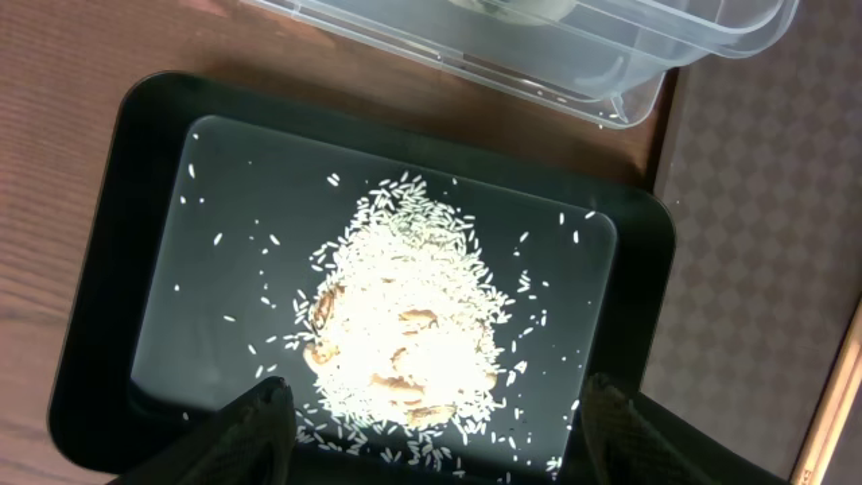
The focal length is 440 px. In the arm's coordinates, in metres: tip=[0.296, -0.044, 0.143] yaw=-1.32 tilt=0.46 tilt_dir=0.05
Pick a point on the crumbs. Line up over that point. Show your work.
Crumbs: pixel (403, 324)
Spot straight below the gripper: (405, 303)
Gap right in the picture ≈ -0.002 m
Gap up in the picture ≈ -0.011 m
Picture right, in the arm's axes = (cos(yaw), sin(yaw)) = (cos(-1.32), sin(-1.32)) = (0.248, -0.969)
Picture up, in the arm's axes = (-sin(yaw), cos(yaw)) = (0.969, 0.248)
Move = gap right * picture right + gap up * picture up = -0.002 * (0.248, -0.969) + (-0.011) * (0.969, 0.248) = (-0.011, -0.001) m
New position = tip + move = (0.296, -0.044) + (-0.011, -0.001) = (0.285, -0.045) m
Length of the move = sqrt((-0.011)^2 + (-0.001)^2) = 0.011 m
Lined up before the move (within 0.02 m)? 0.011 < 0.02, so yes
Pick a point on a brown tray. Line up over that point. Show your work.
Brown tray: pixel (754, 270)
Spot straight below the gripper: (405, 303)
Gap right in the picture ≈ 0.208 m
Gap up in the picture ≈ 0.019 m
Picture right, in the arm's axes = (cos(yaw), sin(yaw)) = (cos(-1.32), sin(-1.32)) = (0.248, -0.969)
Picture up, in the arm's axes = (-sin(yaw), cos(yaw)) = (0.969, 0.248)
Move = gap right * picture right + gap up * picture up = 0.208 * (0.248, -0.969) + 0.019 * (0.969, 0.248) = (0.070, -0.197) m
New position = tip + move = (0.296, -0.044) + (0.070, -0.197) = (0.366, -0.241) m
Length of the move = sqrt(0.070^2 + (-0.197)^2) = 0.209 m
Lined up before the move (within 0.02 m)? 0.209 >= 0.02, so no
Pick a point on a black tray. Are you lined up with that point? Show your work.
Black tray: pixel (121, 270)
Spot straight below the gripper: (405, 303)
Gap right in the picture ≈ -0.142 m
Gap up in the picture ≈ 0.019 m
Picture right, in the arm's axes = (cos(yaw), sin(yaw)) = (cos(-1.32), sin(-1.32)) = (0.248, -0.969)
Picture up, in the arm's axes = (-sin(yaw), cos(yaw)) = (0.969, 0.248)
Move = gap right * picture right + gap up * picture up = -0.142 * (0.248, -0.969) + 0.019 * (0.969, 0.248) = (-0.017, 0.142) m
New position = tip + move = (0.296, -0.044) + (-0.017, 0.142) = (0.279, 0.098) m
Length of the move = sqrt((-0.017)^2 + 0.142^2) = 0.143 m
Lined up (within 0.02 m)? 0.143 >= 0.02, so no
